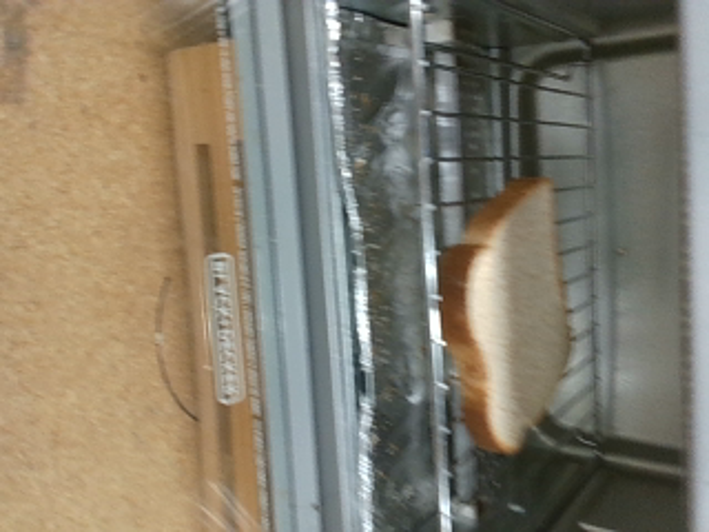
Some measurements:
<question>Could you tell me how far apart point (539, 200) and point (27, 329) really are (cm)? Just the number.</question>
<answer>22.7</answer>
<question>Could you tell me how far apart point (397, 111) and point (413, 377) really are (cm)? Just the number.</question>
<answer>14.6</answer>
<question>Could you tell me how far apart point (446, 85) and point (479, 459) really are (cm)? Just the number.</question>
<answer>21.3</answer>
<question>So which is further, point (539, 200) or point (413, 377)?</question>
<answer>point (413, 377)</answer>
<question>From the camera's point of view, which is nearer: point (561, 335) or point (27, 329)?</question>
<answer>point (27, 329)</answer>
